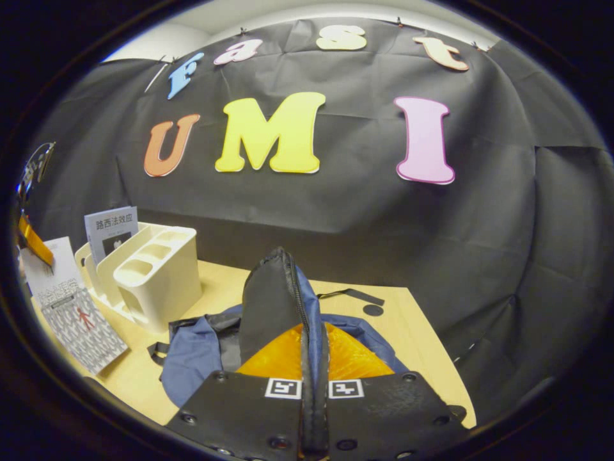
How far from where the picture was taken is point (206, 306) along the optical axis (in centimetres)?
44.0

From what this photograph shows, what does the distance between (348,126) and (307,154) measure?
148mm

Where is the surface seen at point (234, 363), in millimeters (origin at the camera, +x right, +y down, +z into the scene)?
(-122, 240, 260)

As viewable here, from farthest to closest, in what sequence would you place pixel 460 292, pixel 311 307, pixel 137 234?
pixel 460 292 > pixel 137 234 > pixel 311 307

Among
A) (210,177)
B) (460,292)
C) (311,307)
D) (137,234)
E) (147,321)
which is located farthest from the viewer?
(210,177)

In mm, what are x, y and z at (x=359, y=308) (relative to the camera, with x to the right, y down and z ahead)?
(135, 222, 491)

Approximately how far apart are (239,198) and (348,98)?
474mm

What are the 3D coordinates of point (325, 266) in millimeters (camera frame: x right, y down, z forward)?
(56, 120, 614)

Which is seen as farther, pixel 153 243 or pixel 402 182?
pixel 402 182

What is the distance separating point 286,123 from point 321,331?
616 mm

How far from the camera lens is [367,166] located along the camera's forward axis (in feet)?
1.673

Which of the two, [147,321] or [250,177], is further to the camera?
[250,177]

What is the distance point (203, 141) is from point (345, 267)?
691mm

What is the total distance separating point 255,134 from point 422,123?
48.3 cm

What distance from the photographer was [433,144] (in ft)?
1.439

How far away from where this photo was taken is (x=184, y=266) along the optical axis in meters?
0.402

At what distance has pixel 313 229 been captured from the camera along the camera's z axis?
0.580m

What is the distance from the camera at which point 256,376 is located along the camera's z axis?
6.3 centimetres

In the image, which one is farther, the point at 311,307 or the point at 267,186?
the point at 267,186

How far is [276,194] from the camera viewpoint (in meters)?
0.589

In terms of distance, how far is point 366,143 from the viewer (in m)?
0.501

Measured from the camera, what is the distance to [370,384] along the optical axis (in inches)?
2.20

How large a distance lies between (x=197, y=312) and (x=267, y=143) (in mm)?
552
